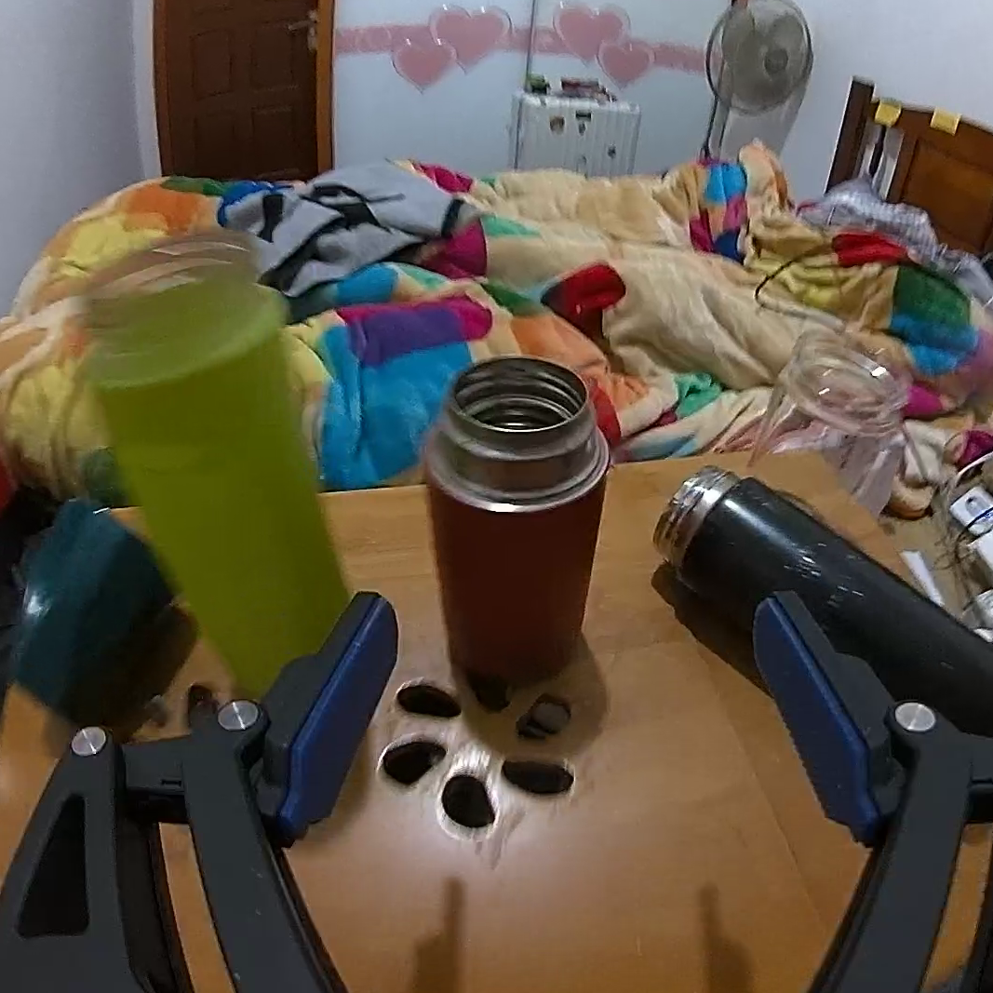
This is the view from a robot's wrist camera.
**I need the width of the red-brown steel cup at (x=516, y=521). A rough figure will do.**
6 cm

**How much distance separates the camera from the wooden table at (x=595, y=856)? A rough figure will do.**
17 cm

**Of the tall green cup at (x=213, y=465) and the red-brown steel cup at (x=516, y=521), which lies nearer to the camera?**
the tall green cup

